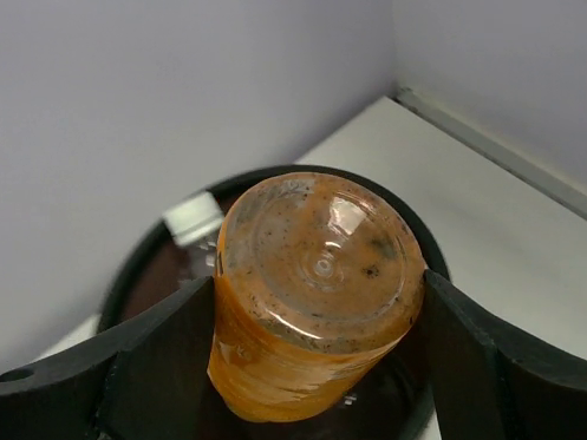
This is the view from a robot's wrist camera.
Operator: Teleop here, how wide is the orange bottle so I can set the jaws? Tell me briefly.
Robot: 5.7 cm, roughly.
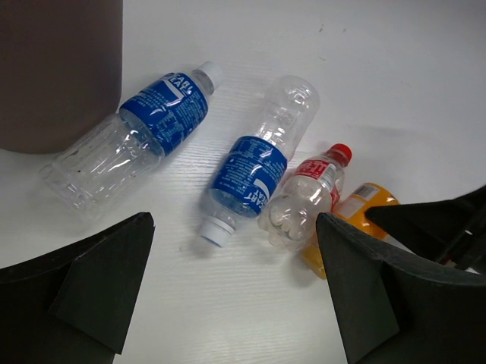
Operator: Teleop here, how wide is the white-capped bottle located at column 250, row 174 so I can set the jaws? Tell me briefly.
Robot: 5.9 cm, roughly.
